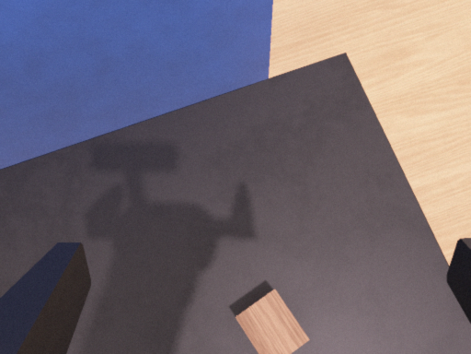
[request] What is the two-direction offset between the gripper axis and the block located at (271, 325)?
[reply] The move is 26 mm right and 228 mm down.
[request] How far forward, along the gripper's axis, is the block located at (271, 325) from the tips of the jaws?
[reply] Close to 178 mm.
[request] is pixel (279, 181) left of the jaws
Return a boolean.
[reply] False
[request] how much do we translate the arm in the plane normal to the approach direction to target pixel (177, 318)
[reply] Shift 67 mm left and 255 mm down.
